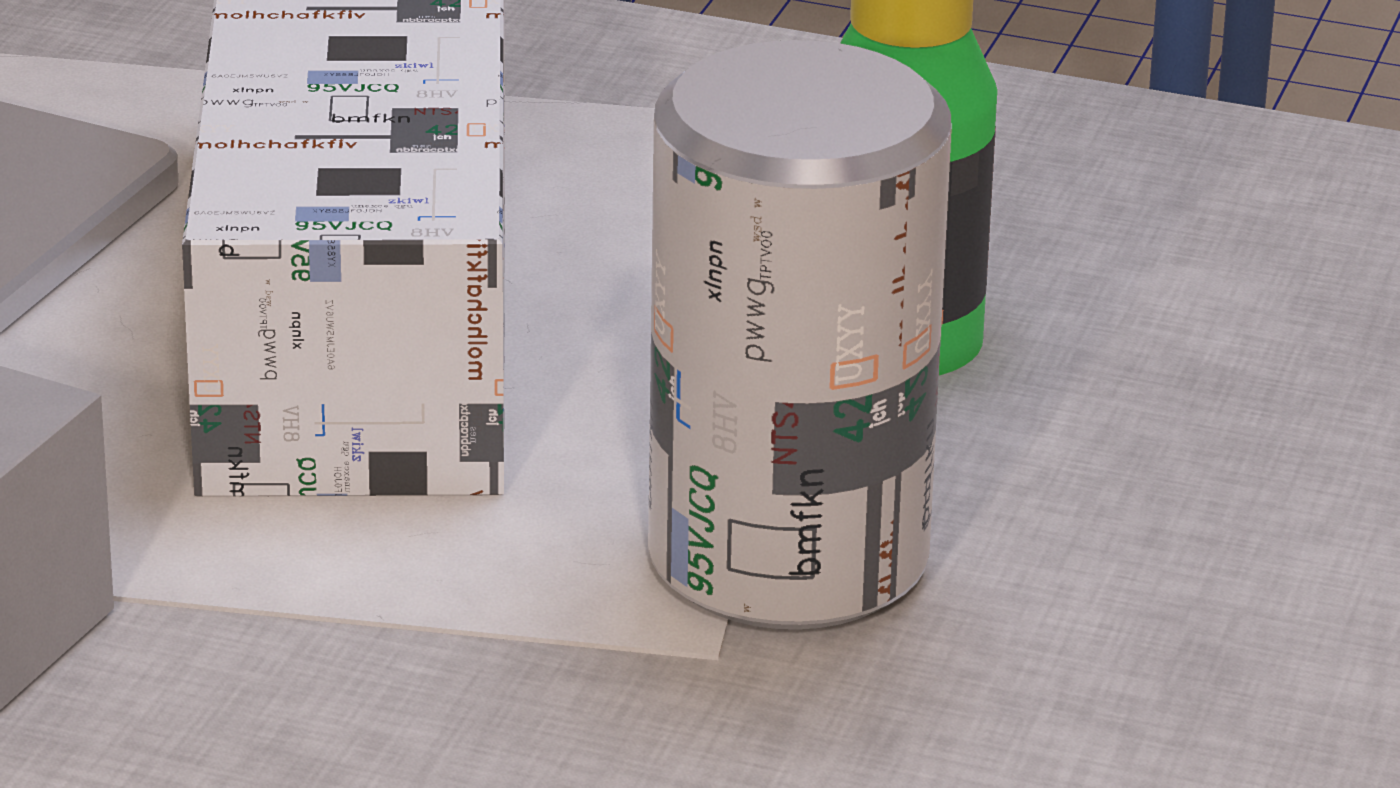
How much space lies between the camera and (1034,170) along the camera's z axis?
122.5cm

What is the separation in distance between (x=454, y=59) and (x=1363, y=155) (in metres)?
0.273

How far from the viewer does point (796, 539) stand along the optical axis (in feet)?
3.310

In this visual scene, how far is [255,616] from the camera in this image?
3.378 feet

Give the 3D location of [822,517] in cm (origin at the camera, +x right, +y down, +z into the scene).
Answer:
(2.8, 2.8, 100.7)

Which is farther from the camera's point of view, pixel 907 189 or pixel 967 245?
pixel 967 245

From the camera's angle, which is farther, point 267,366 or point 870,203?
point 267,366

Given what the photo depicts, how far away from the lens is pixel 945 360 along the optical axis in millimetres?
1127

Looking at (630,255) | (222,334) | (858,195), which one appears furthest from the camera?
(630,255)

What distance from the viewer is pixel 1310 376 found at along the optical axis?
113.1 cm

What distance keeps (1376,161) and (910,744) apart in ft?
1.029

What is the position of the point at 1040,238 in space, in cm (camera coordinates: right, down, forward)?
(9.1, -4.1, 119.1)

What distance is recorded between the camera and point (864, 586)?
1021 mm

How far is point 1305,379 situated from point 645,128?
21.2 centimetres

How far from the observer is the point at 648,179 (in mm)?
1213

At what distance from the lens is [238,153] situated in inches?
42.22

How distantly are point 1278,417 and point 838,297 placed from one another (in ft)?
0.590
